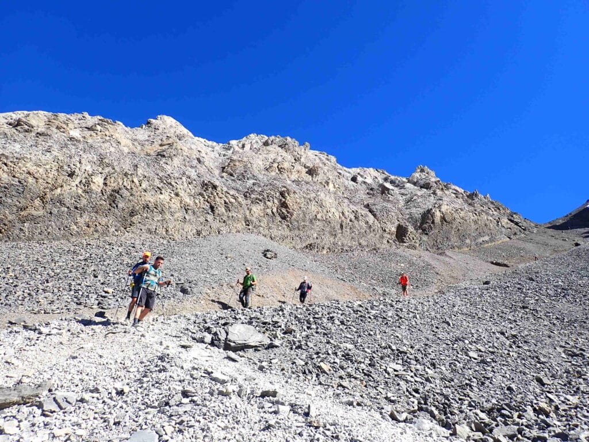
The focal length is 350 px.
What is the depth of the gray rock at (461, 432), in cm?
534.4
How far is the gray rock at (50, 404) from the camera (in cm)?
443.4
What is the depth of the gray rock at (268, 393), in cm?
525.4
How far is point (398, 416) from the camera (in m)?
5.527
